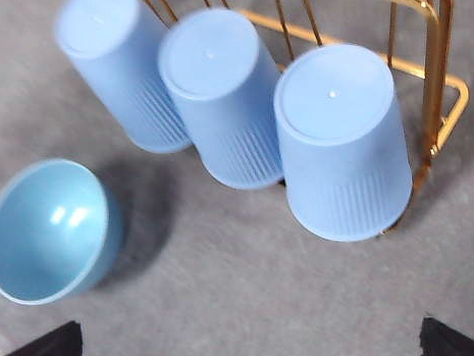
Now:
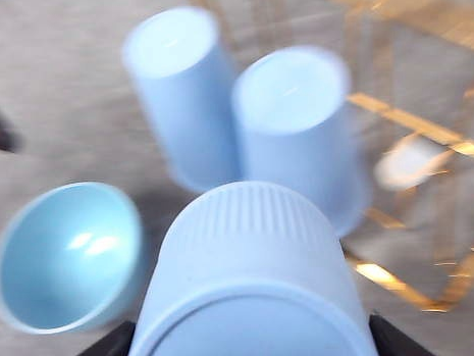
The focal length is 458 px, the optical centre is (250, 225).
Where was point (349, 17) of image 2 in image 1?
out of view
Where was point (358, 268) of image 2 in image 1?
hidden
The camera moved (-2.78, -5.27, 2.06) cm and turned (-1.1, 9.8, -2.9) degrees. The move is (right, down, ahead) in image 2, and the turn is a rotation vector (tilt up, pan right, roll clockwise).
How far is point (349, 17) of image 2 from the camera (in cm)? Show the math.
Match in image 1: out of view, so can't triangulate
Estimated depth ≈ 37.2 cm
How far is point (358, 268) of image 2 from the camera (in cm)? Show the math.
Match in image 1: hidden, so can't triangulate
Estimated depth ≈ 32.7 cm
